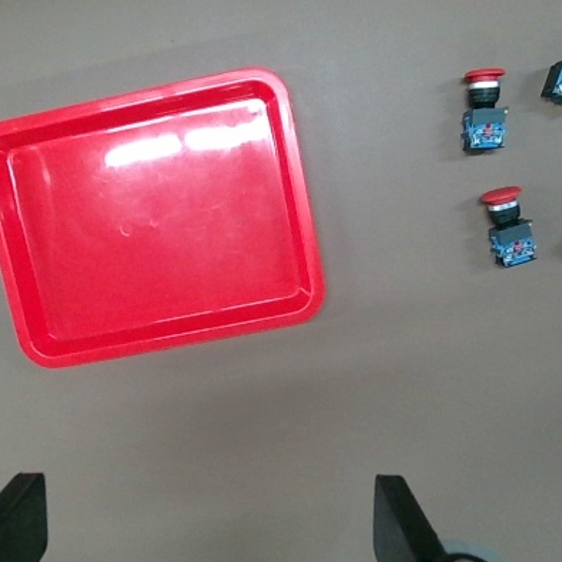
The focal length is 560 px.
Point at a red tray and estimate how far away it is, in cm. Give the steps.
Pixel: (148, 212)
Opposite edges: (124, 95), (174, 346)
Size in the image = sqrt((174 - 124)^2 + (346 - 95)^2) = 256 px
Real size ≈ 26.2 cm
Distance from the camera = focal length * real size / size in the image = 560 * 26.2 / 256 = 57.3 cm
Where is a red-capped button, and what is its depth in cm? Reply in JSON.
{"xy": [502, 195], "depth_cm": 56.5}
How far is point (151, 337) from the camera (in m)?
0.598
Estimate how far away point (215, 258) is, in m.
0.603
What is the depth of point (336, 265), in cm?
60.3
